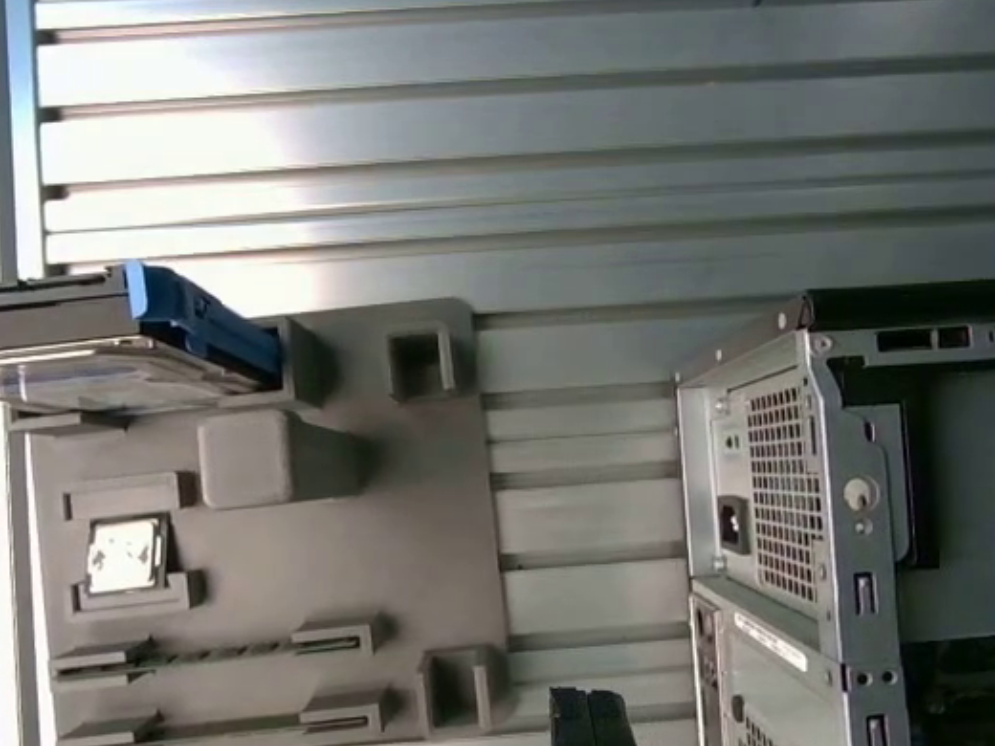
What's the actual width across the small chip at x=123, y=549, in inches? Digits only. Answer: 1.4
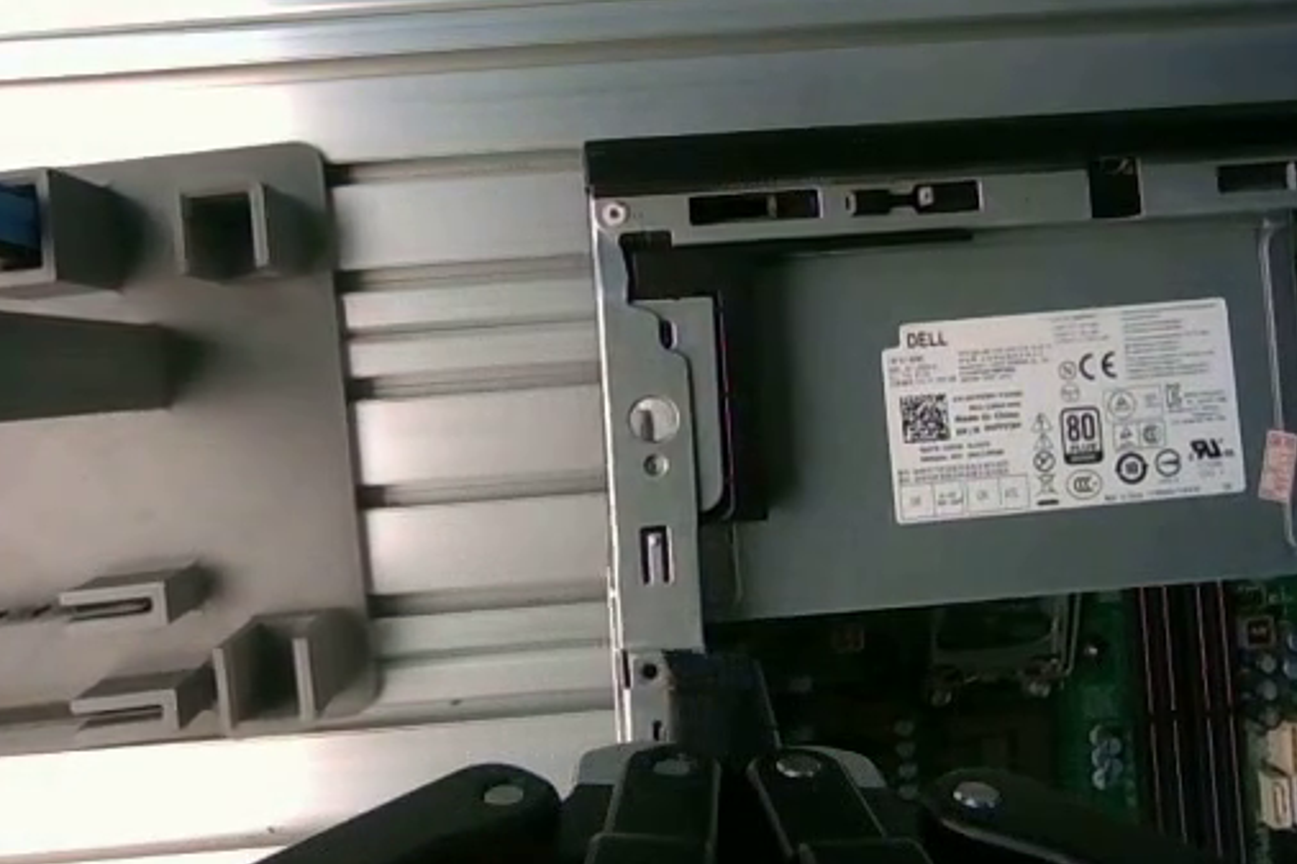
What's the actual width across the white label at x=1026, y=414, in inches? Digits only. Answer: 1.6
